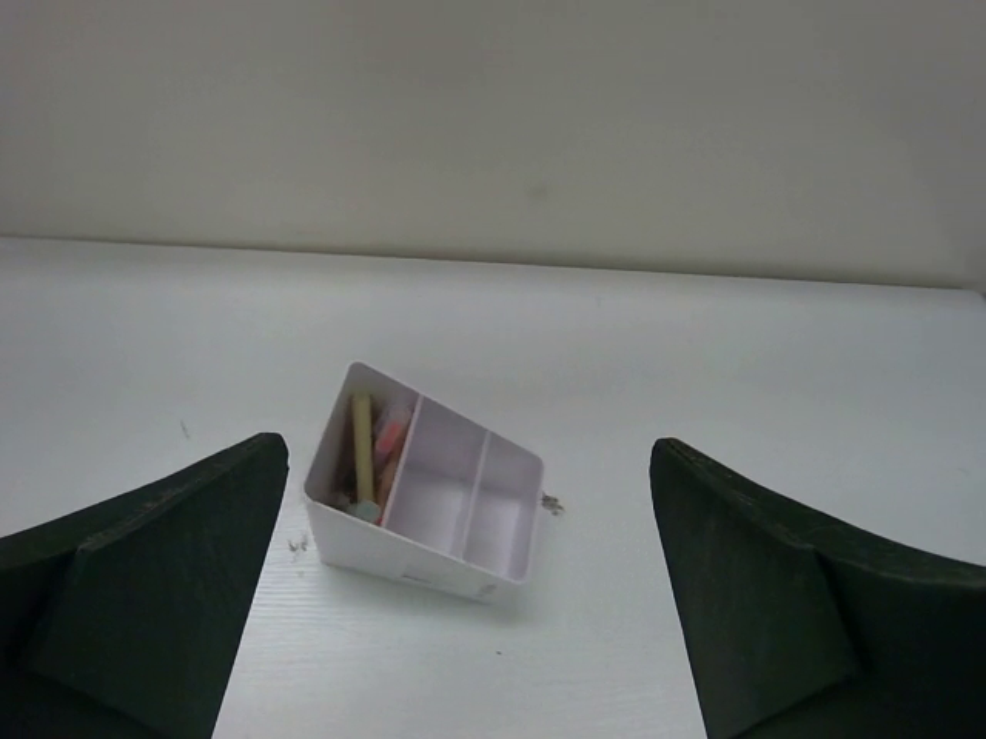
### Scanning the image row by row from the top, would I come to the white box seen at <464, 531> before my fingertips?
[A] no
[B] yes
[A]

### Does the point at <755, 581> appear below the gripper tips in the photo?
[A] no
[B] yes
[B]

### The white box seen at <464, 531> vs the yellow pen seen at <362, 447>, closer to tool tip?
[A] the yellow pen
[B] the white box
[A]

